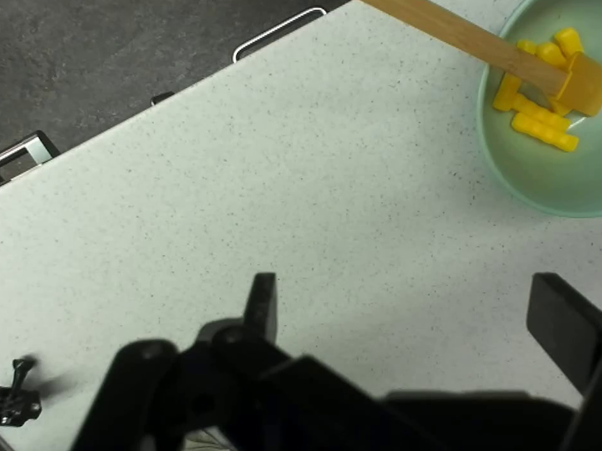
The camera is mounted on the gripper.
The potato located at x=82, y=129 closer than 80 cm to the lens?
I don't see a potato.
